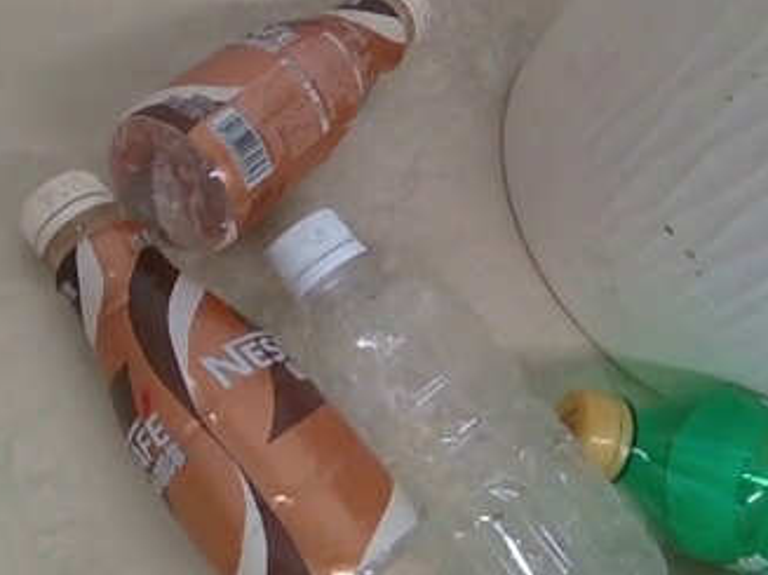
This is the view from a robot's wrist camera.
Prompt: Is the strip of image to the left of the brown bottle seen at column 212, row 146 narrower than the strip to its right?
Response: yes

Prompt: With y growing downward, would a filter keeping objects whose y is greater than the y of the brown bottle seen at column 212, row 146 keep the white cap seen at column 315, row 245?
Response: yes

